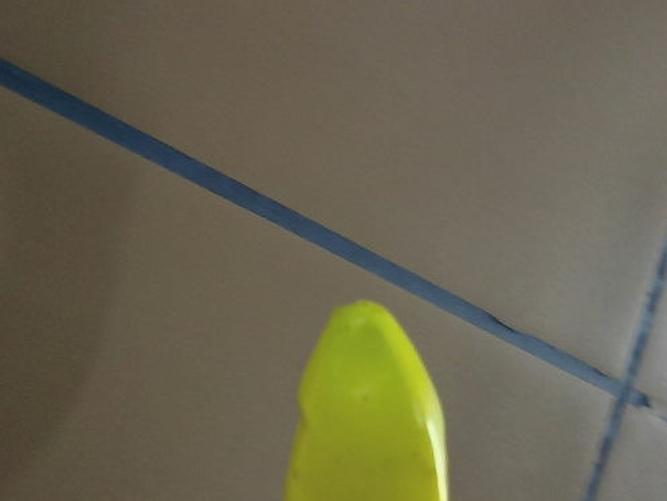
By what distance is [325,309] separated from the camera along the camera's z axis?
32.2 cm

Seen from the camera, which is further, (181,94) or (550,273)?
(550,273)

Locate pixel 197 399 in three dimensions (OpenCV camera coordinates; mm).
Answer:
(-65, 71, 295)

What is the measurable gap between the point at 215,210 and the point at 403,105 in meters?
0.117

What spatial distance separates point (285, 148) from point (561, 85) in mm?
186

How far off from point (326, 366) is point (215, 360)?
0.170m

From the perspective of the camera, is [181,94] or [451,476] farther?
[451,476]

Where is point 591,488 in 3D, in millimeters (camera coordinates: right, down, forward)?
(169, 156, 415)

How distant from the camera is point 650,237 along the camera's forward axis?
1.398ft

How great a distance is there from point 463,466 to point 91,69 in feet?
0.953

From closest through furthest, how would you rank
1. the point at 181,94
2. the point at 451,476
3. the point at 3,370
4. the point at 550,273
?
the point at 3,370 < the point at 181,94 < the point at 451,476 < the point at 550,273

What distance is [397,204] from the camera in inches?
13.26

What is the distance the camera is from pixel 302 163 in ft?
1.020

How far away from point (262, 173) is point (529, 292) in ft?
0.602

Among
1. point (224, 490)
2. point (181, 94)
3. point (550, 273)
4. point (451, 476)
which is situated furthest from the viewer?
point (550, 273)

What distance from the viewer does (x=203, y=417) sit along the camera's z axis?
296 millimetres

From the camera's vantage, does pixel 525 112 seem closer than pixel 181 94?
No

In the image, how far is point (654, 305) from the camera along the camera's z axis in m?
0.432

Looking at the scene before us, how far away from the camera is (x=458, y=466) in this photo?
0.365 m

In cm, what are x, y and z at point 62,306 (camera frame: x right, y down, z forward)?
(-11.7, 2.4, 26.6)

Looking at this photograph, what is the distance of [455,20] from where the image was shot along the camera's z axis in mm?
346

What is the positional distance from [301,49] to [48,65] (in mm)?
116

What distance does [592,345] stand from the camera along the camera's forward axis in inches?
16.08
